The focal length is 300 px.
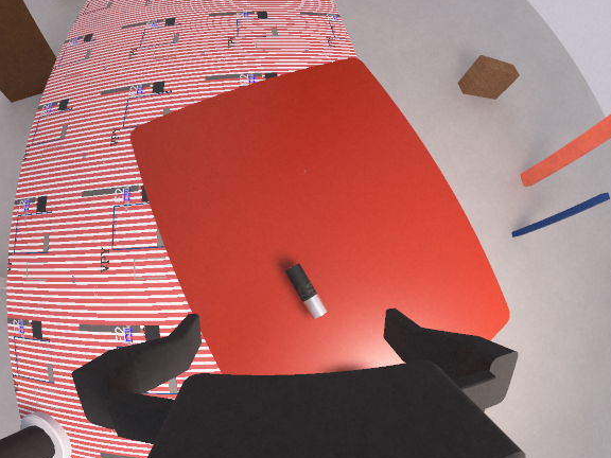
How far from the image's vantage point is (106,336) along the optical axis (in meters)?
0.312

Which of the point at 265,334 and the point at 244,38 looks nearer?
the point at 265,334

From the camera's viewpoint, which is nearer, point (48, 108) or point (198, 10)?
point (48, 108)

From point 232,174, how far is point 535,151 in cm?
224.1

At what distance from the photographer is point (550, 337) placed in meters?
1.324

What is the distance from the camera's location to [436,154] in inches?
57.20

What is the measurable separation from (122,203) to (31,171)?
0.680 ft

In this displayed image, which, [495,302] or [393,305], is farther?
[495,302]

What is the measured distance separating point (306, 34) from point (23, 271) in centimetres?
65.7

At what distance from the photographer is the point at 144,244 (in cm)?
35.3

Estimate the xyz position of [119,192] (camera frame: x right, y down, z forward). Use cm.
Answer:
(-26.3, -4.9, 36.2)

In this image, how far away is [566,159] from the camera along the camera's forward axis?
1.182 meters

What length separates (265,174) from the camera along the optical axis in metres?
0.405

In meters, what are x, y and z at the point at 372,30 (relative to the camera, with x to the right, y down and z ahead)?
(0.484, -1.318, 1.653)

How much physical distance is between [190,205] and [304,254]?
0.546 ft

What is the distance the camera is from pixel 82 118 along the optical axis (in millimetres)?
376

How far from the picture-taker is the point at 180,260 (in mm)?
356

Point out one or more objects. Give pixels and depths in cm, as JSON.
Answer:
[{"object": "battery", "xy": [306, 292], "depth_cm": 35.5}]
